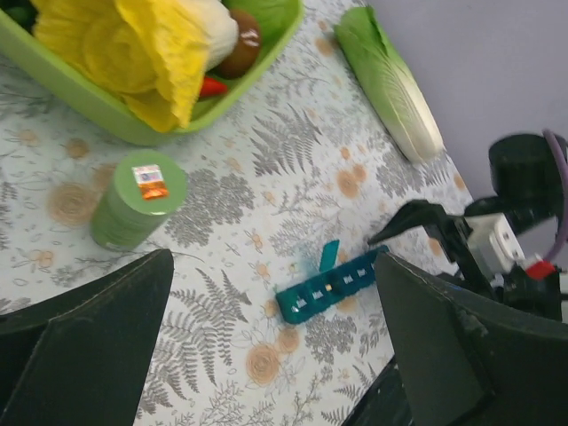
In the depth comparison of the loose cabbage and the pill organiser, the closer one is the pill organiser.
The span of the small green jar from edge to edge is 4.4 centimeters.
